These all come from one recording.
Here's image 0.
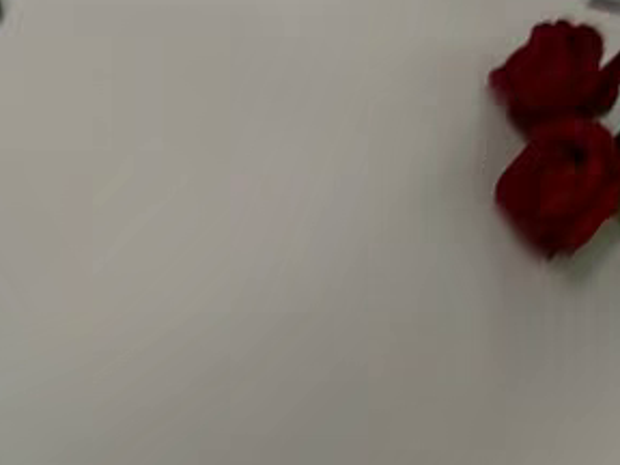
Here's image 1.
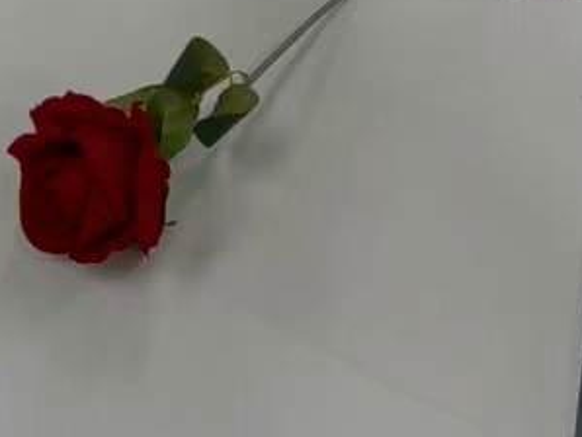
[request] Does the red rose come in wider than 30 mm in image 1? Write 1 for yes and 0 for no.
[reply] 1
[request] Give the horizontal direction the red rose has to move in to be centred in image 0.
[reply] left
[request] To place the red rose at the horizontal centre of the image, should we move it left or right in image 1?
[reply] right
